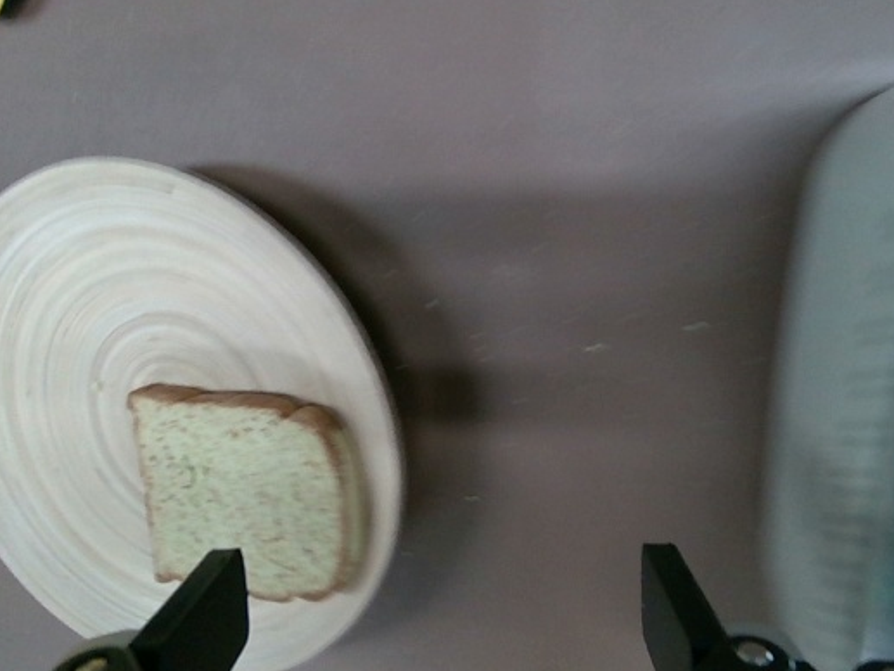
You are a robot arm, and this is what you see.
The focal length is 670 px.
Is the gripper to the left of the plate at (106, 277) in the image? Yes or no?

no

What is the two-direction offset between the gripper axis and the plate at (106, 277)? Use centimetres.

20.2cm left / 5.5cm up

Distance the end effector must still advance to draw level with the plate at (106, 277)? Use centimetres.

approx. 22.0cm

